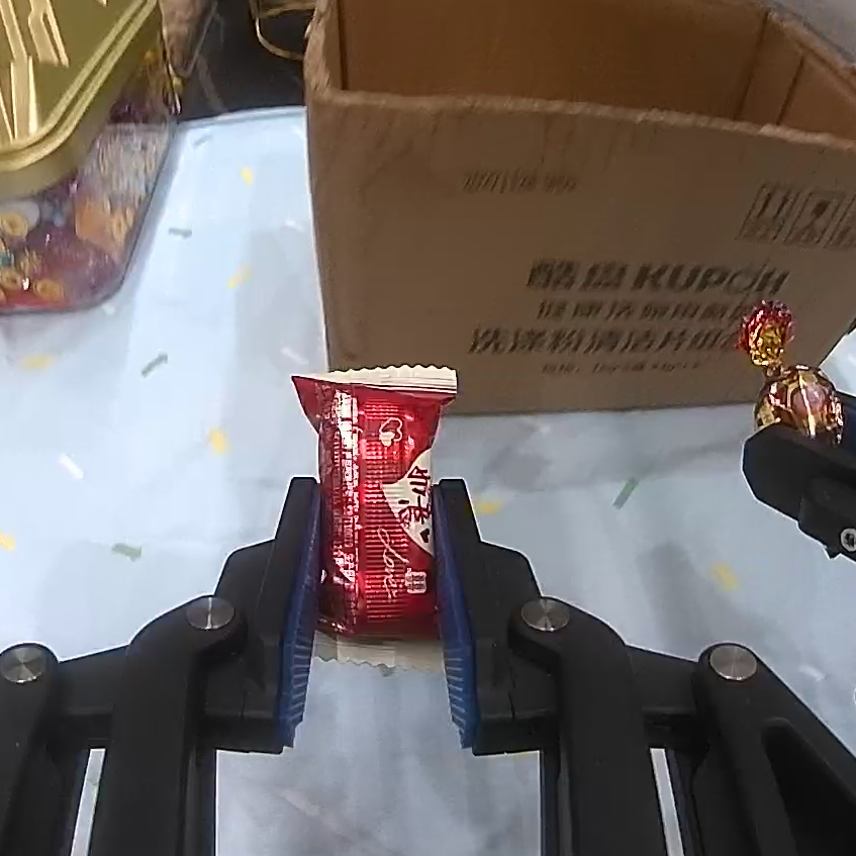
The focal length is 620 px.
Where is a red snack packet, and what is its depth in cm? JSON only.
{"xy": [381, 493], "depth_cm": 10.8}
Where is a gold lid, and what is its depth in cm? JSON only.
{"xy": [30, 129], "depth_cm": 23.8}
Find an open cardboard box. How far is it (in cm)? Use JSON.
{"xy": [586, 220], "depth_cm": 17.6}
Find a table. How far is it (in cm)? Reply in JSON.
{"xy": [30, 463], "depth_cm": 25.0}
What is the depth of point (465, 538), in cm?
9.8
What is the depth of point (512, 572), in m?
0.089
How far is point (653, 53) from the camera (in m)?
0.268
